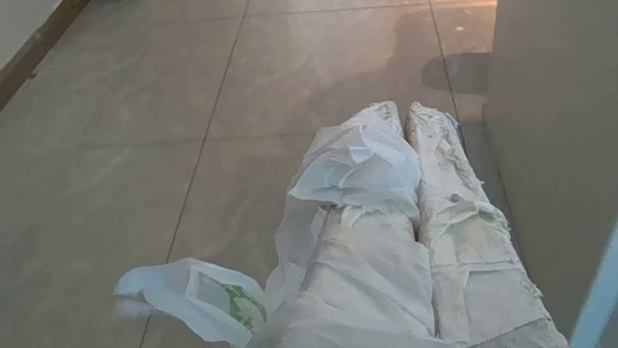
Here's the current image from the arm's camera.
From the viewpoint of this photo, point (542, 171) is 78.7cm away.
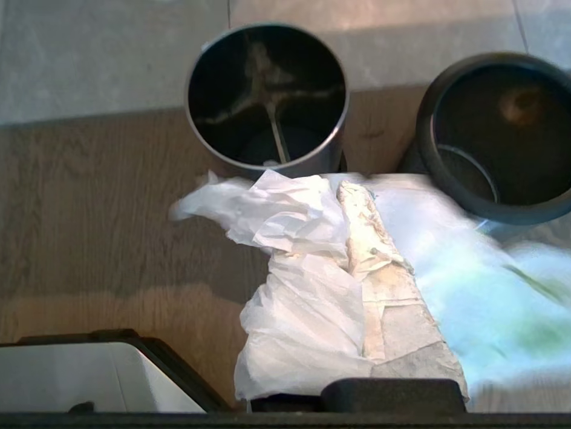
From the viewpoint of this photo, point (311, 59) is 51.4cm away.
